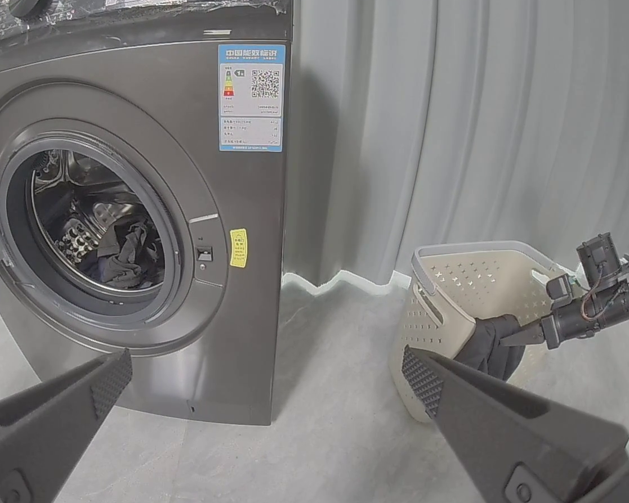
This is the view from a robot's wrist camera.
Using depth, how far is the spot at (224, 186) from the spot at (342, 377)?
25.1 in
distance the spot at (442, 336) and the spot at (97, 10)
27.6 in
what depth is the spot at (224, 186) at
12.1 in
Camera distance of the spot at (200, 350)?
17.7 in
